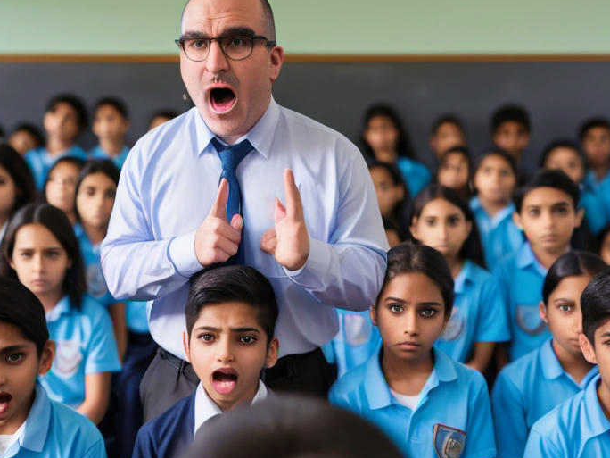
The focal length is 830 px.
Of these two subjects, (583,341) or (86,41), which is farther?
(86,41)

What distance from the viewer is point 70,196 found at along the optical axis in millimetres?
3550

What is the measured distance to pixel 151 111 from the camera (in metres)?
5.74

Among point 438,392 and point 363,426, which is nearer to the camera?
point 363,426

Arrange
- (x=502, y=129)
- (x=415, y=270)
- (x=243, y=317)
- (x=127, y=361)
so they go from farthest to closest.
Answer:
(x=502, y=129), (x=127, y=361), (x=415, y=270), (x=243, y=317)

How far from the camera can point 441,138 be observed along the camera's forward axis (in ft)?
17.8

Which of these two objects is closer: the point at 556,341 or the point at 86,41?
the point at 556,341

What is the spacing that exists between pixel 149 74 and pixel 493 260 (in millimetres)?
2980

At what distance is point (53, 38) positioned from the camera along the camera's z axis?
5.62 meters

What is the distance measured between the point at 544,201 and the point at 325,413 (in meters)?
2.72

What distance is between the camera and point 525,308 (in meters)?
3.02

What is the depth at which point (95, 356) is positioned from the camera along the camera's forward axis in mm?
2410

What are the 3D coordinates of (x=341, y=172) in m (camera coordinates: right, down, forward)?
(0.08, -0.13, 1.90)

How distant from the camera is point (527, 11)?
5866 mm

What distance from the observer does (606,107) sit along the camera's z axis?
234 inches

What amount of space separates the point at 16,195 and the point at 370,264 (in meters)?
1.76

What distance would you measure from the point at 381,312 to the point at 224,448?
1598 millimetres

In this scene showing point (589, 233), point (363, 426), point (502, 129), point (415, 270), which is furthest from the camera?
point (502, 129)

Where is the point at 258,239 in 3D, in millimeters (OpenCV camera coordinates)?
(-106, 24, 1874)

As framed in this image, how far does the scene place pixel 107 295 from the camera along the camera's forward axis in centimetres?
301

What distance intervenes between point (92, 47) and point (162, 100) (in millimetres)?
589

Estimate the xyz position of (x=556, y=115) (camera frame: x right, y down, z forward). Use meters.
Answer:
(1.72, -0.77, 5.91)

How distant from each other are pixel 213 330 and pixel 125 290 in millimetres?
212
